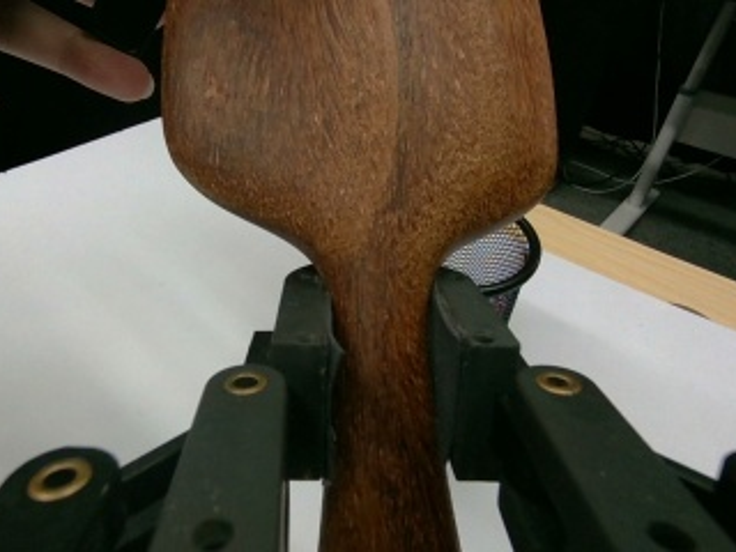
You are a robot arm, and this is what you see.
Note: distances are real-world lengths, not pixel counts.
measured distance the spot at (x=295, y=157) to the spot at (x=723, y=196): 201.2 centimetres
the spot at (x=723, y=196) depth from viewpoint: 170.8 centimetres
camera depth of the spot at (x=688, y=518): 4.8 centimetres
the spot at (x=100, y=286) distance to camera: 35.0 centimetres
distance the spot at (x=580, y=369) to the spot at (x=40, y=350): 34.1 centimetres
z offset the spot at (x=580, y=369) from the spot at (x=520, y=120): 23.5 centimetres
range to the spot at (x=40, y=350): 30.3 centimetres
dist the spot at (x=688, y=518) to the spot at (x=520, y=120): 6.1 centimetres
